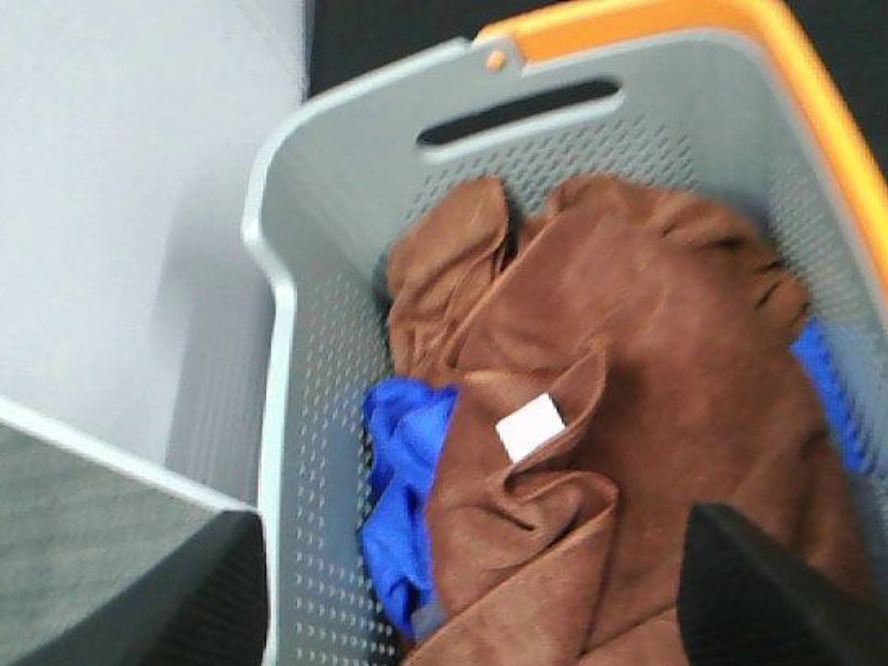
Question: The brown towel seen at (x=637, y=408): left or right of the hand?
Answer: The brown towel seen at (x=637, y=408)? right.

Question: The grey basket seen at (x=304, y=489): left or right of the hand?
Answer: The grey basket seen at (x=304, y=489)? left.

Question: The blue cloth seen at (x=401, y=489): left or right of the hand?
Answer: The blue cloth seen at (x=401, y=489)? left.

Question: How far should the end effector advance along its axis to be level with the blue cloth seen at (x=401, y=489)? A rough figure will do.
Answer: Around 27 centimetres forward.

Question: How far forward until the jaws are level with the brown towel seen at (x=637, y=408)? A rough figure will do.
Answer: Approximately 27 centimetres.

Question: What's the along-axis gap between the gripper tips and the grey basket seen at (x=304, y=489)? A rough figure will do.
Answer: Approx. 23 centimetres.

